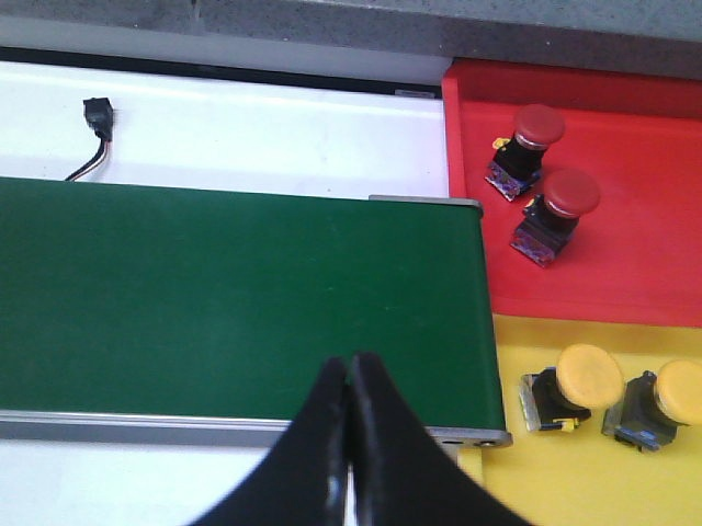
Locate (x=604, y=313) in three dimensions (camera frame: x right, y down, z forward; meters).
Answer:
(0.177, 0.044, 0.374)

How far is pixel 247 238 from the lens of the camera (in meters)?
0.34

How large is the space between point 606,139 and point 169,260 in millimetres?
401

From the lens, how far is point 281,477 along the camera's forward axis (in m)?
0.07

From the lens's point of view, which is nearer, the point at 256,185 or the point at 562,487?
the point at 562,487

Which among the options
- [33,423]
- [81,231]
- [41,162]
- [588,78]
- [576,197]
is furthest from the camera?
[588,78]

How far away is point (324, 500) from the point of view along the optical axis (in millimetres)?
64

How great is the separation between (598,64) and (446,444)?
344 millimetres

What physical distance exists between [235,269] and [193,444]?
11.0 centimetres

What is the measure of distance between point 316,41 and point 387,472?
43.7 centimetres

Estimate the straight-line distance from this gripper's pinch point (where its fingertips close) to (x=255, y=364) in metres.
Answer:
0.20

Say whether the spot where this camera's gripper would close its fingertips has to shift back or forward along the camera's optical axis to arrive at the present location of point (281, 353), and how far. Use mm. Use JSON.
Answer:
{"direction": "forward", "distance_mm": 191}

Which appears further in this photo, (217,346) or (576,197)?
(576,197)

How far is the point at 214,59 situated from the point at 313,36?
0.341 feet

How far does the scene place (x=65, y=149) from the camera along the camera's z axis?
0.45 m

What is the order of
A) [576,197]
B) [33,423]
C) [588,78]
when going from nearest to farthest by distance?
[33,423] < [576,197] < [588,78]

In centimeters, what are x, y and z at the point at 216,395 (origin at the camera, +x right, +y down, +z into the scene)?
(-7.1, 7.8, 29.3)

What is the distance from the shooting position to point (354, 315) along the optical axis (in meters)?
0.32

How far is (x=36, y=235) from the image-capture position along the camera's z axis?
1.092 feet

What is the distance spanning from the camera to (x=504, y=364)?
38.1cm

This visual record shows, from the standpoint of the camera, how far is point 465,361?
313 mm

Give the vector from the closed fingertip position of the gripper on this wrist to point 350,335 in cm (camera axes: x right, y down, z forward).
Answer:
(-0.1, 1.8, 19.9)

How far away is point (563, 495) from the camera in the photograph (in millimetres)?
341

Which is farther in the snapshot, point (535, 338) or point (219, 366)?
point (535, 338)

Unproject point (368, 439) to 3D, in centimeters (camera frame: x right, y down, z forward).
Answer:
(0.3, 2.8, 8.1)

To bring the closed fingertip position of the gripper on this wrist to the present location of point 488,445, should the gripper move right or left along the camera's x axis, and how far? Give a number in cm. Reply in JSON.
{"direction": "right", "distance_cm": 7.6}
